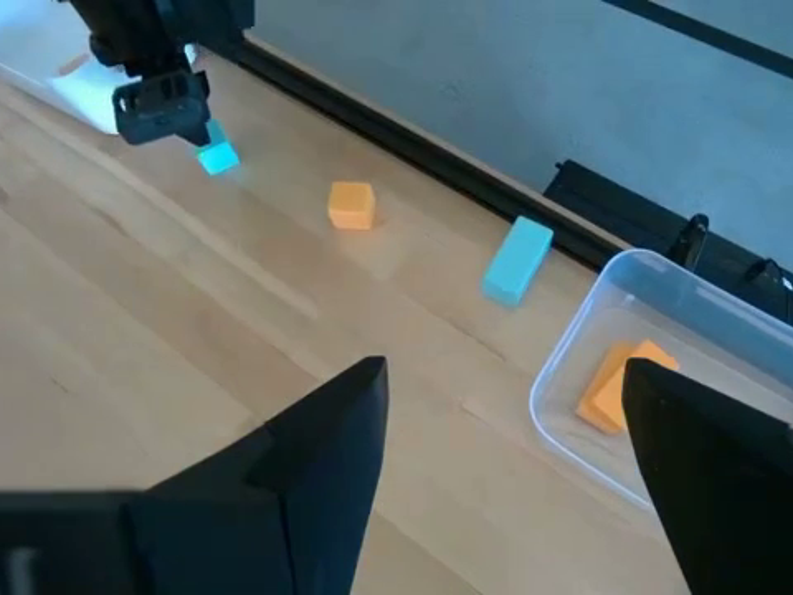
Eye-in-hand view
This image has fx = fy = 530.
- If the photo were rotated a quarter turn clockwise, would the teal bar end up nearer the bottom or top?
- bottom
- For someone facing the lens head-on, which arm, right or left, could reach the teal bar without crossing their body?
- left
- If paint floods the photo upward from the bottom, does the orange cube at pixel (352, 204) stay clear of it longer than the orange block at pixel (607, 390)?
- yes
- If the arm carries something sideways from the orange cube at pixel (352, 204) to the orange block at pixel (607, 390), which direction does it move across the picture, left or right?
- right
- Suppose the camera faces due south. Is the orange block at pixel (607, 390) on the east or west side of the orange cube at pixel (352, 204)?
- west
